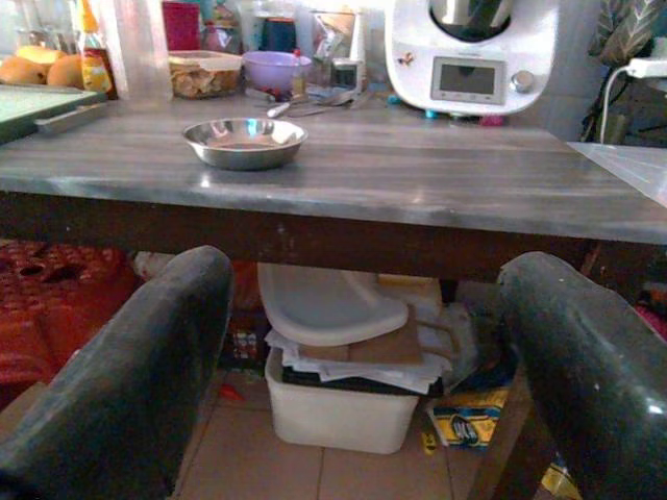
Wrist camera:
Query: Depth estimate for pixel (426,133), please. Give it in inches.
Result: 25.5 in
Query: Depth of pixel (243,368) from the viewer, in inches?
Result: 43.0 in
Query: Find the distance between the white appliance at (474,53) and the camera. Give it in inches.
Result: 28.6 in
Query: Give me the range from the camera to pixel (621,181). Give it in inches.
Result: 19.6 in
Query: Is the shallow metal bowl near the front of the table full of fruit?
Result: No, there is no fruit in the metal bowl.
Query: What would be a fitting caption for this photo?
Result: Two dark gripper fingers face a cluttered kitchen table, with a shallow metal bowl on top and storage items underneath.
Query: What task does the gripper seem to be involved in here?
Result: The open gripper is facing a kitchen table, perhaps to pick up or place something there, but it isn't holding anything and the exact task isn't clear.
